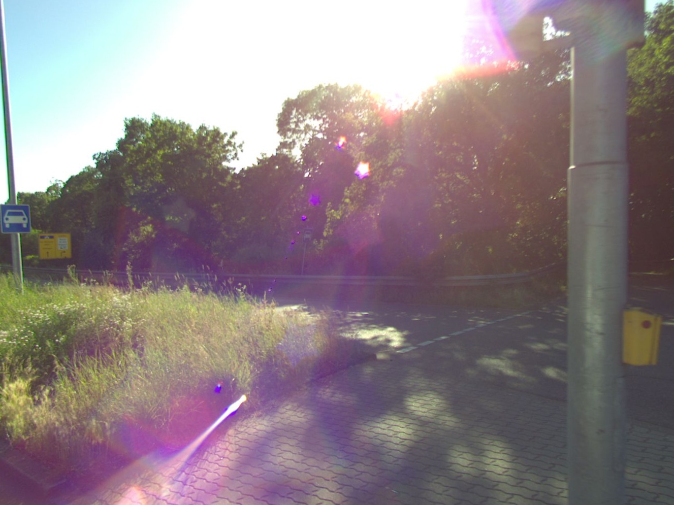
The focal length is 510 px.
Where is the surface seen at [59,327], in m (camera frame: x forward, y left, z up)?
(6.26, 3.65, -0.96)

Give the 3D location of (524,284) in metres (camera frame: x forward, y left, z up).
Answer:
(19.13, -6.66, -1.14)

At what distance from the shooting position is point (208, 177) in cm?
2804

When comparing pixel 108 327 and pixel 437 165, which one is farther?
pixel 437 165

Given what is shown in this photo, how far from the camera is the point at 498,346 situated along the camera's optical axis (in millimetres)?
7894

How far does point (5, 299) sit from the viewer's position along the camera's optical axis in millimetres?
8853

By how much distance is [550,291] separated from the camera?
55.4ft

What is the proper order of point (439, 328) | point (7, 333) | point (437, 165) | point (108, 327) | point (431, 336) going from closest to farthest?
point (108, 327) < point (7, 333) < point (431, 336) < point (439, 328) < point (437, 165)

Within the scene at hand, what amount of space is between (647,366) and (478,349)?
199cm

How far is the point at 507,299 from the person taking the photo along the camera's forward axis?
1524 cm

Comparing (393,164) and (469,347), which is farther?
(393,164)

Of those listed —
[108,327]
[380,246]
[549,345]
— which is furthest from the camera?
[380,246]

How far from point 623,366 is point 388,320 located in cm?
537

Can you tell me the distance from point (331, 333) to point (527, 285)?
12.4 meters

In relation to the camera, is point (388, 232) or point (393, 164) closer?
point (388, 232)

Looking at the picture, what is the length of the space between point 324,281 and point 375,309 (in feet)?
16.6

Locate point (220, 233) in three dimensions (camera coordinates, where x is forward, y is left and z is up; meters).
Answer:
(28.23, 6.60, 1.03)

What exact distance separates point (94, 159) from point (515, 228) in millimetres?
42506

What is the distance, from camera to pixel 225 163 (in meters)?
30.5

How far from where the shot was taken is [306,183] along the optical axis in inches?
2193

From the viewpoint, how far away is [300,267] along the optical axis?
23.0m

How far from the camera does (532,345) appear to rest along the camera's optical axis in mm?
7961

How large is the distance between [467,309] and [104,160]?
142ft
